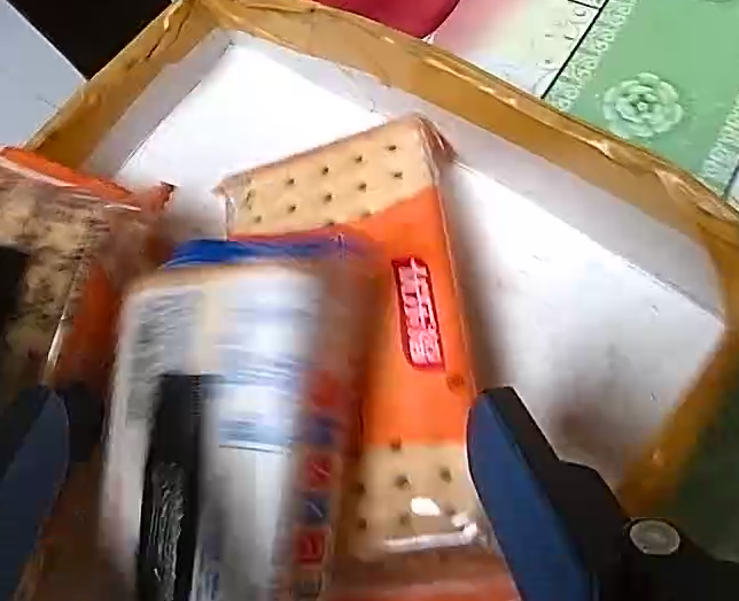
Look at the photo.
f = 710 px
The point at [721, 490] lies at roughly 5 in from the camera.
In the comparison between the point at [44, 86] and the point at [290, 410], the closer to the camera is the point at [290, 410].
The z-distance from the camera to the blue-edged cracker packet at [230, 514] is 5 in.
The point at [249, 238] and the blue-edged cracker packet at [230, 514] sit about 3 in from each other.
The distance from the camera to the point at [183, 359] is 5 in.
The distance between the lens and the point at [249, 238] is 7 in.
